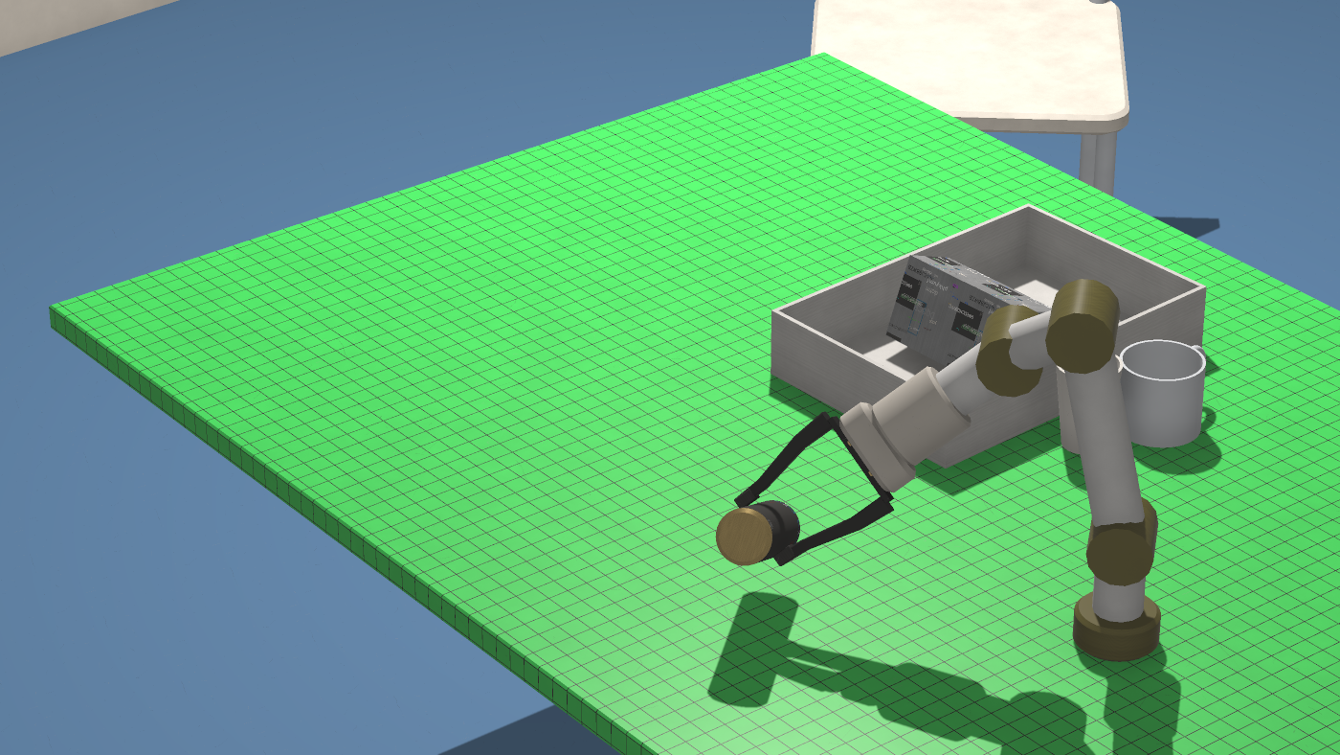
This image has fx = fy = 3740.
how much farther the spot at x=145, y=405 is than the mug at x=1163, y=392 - 1.56 m
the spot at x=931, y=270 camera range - 3.89 m
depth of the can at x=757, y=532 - 3.41 m
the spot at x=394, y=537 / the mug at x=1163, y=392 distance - 0.78 m
